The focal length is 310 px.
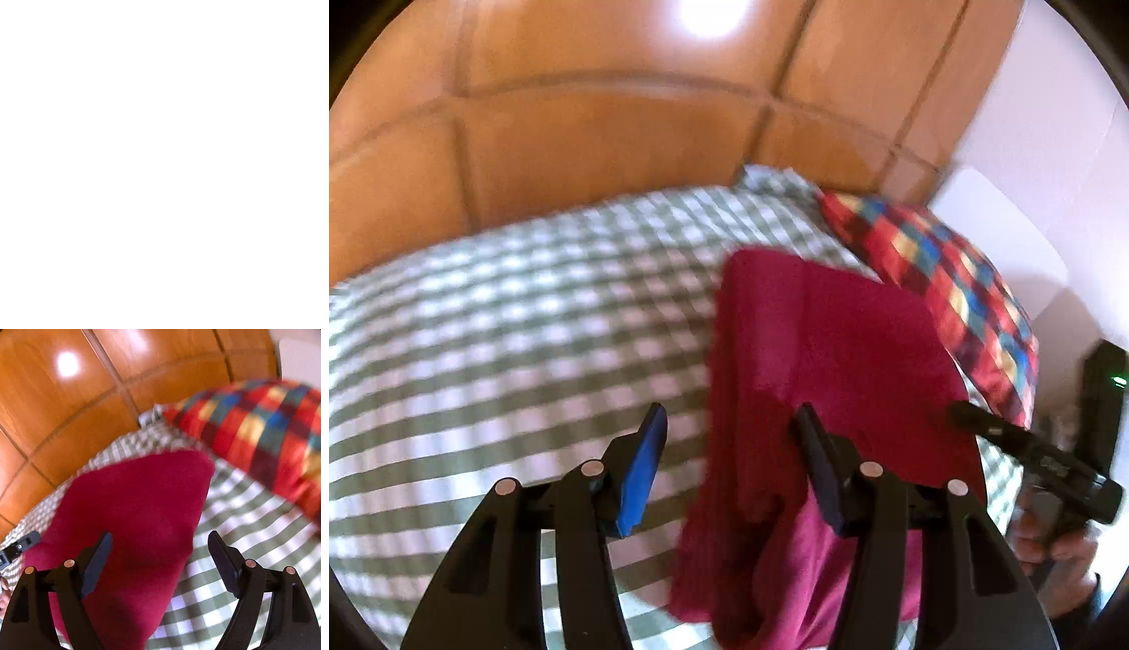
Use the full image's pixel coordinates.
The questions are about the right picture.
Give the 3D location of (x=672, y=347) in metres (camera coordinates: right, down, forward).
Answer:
(-0.040, 0.010, 0.215)

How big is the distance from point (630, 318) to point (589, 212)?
154 mm

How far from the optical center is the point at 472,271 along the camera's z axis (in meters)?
0.195

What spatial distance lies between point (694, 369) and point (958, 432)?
0.194 metres

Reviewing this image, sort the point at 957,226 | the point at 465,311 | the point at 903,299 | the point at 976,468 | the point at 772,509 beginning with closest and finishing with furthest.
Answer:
the point at 772,509 < the point at 976,468 < the point at 465,311 < the point at 903,299 < the point at 957,226

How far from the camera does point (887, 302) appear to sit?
222 mm

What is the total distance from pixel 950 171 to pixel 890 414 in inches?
40.25

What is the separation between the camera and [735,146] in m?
0.383

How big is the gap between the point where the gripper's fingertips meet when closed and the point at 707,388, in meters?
0.073

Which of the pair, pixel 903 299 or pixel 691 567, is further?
pixel 903 299

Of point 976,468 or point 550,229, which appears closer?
point 976,468

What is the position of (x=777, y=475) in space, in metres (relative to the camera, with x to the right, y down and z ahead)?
(0.020, 0.058, 0.113)

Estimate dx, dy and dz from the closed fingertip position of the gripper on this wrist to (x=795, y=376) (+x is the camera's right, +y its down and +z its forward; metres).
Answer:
(0.035, -0.012, 0.027)

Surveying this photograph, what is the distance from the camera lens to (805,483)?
0.109 metres

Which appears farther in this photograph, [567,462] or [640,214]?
[640,214]

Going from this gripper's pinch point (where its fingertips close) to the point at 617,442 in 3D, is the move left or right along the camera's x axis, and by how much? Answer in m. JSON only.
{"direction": "left", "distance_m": 0.035}

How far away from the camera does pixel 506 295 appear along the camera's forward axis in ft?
0.639

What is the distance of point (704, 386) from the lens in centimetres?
20.3

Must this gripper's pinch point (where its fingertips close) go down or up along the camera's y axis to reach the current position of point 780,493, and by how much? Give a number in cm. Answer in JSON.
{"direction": "down", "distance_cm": 2.8}

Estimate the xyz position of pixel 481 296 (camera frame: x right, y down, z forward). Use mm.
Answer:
(-199, -30, 186)

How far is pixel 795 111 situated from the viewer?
14.53 inches

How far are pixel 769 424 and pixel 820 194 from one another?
0.386m

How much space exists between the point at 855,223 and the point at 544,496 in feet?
1.424

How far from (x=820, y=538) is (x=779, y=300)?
0.451ft

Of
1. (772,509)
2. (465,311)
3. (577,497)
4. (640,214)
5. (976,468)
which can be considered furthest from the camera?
(640,214)

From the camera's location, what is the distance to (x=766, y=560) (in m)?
0.095

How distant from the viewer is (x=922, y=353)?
201 mm
